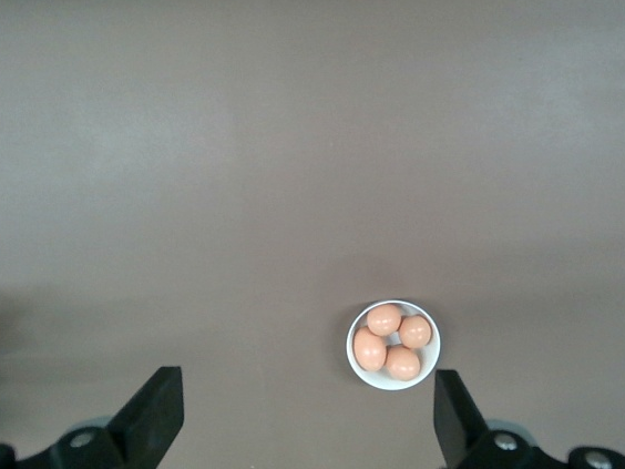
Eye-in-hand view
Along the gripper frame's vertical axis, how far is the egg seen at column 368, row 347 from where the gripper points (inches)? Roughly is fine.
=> 6 inches down
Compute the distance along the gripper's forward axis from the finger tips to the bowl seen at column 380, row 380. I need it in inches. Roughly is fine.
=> 14 inches
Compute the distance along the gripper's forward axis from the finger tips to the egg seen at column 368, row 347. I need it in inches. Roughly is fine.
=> 14 inches
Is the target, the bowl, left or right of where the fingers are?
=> Right
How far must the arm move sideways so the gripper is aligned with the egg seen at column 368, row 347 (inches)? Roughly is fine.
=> 2 inches to the right
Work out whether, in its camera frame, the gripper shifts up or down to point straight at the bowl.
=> Down
